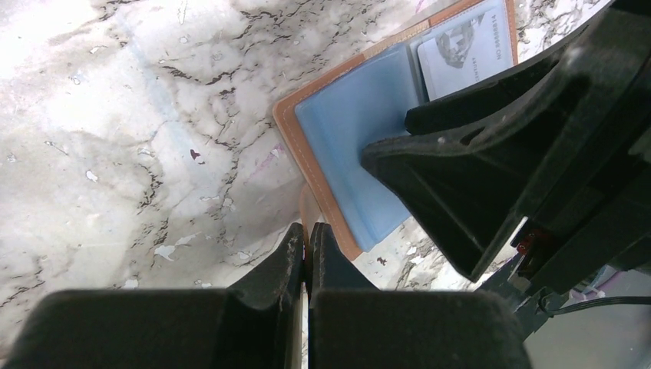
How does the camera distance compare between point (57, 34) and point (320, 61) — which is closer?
point (57, 34)

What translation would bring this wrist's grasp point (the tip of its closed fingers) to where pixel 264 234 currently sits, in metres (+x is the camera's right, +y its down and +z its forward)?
(-0.026, 0.005, 0.023)

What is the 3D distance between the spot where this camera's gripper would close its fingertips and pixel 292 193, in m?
0.032

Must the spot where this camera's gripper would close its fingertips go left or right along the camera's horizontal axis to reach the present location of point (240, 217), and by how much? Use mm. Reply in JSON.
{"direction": "left", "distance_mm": 36}

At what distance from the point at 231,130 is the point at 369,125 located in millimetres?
73

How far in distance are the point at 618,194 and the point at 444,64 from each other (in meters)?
0.127

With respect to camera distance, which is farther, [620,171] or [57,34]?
[57,34]

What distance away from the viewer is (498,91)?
0.142m

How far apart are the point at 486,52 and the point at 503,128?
0.117 metres

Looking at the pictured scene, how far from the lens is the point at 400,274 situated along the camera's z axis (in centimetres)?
23.4

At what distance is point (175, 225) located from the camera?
14.9 cm

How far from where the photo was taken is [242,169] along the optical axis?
0.518 ft

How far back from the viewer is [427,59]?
18.2 cm

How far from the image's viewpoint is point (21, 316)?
0.426ft

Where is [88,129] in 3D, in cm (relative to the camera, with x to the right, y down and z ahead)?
(-9.1, -2.2, 12.4)

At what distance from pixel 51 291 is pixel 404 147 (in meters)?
0.156

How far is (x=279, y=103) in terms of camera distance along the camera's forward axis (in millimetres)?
156

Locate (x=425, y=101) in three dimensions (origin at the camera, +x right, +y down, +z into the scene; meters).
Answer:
(0.056, -0.051, 0.192)

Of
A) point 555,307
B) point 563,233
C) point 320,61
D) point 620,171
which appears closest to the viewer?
point 620,171

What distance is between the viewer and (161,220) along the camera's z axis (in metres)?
0.146

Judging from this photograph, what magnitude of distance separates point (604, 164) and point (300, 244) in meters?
0.087

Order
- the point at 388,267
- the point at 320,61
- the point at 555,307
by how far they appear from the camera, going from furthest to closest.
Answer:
the point at 555,307
the point at 388,267
the point at 320,61

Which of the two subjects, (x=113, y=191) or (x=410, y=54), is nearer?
(x=113, y=191)

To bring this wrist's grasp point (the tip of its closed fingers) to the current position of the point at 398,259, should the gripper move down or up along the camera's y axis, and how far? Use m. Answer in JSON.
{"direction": "down", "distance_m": 0.030}

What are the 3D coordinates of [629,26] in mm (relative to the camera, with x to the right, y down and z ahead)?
(60, -32, 66)

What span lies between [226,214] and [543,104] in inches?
5.25

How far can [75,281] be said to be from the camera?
5.35 inches
